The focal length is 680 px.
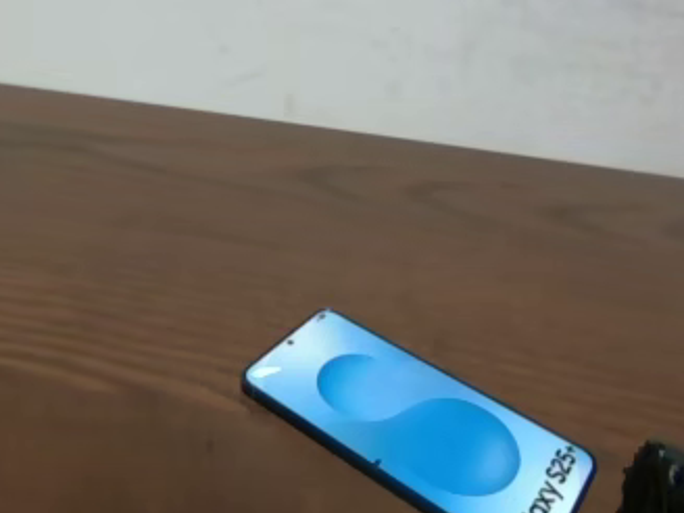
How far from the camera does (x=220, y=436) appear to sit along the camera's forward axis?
30.2 centimetres

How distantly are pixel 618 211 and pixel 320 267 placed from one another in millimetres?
267

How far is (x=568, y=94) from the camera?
58.5cm

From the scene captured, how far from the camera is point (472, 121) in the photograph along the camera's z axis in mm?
599

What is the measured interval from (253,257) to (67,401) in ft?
0.498

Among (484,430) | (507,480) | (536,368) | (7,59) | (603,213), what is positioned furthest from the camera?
(7,59)

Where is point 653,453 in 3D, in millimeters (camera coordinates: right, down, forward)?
(41, 26, 92)

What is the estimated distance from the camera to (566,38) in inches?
21.99

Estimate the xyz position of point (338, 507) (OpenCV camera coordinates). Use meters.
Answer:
(-0.002, 0.103, 0.281)

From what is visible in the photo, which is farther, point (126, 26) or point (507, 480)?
point (126, 26)

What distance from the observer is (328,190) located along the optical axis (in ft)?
1.672

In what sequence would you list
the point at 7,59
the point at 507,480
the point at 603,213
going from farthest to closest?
the point at 7,59 → the point at 603,213 → the point at 507,480

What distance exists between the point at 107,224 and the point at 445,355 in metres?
0.228

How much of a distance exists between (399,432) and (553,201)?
300 millimetres

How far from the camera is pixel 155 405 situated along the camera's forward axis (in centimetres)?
31.1

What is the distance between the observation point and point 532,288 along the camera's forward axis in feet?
1.437

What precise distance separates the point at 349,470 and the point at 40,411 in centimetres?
14.0

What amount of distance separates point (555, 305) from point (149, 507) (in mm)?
271

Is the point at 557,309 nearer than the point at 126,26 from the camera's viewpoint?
Yes

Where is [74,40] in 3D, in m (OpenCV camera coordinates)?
(-0.232, -0.187, 0.567)

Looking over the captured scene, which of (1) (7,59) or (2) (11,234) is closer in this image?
(2) (11,234)

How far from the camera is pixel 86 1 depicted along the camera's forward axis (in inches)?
21.61

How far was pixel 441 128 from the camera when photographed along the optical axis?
1.980ft
